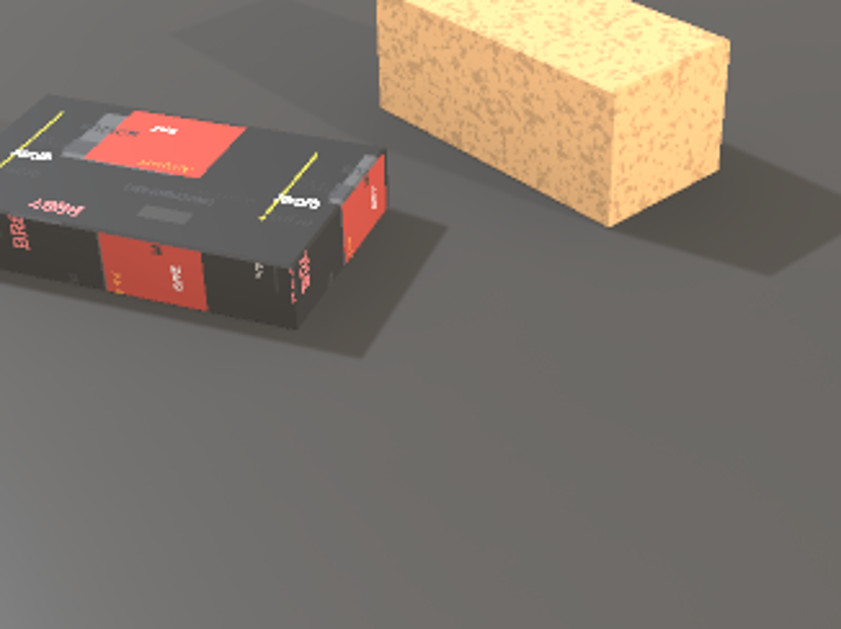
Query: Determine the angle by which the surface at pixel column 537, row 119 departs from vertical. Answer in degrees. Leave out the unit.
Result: 0
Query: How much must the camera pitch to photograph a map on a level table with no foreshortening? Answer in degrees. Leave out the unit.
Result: 55
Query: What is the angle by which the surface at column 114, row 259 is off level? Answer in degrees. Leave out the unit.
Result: 90
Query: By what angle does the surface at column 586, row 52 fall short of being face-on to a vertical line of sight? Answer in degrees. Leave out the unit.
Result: 0
